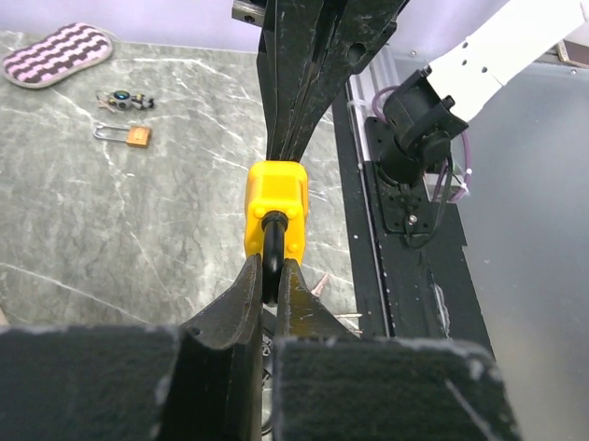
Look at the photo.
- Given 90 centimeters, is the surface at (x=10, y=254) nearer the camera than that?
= Yes
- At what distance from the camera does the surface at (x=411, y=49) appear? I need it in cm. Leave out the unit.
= 67.6
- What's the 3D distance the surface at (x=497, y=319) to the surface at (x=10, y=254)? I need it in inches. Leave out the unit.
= 22.3
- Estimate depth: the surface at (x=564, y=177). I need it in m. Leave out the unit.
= 0.575
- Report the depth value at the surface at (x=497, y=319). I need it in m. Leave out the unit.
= 0.439
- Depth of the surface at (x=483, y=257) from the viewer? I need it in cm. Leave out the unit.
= 47.8
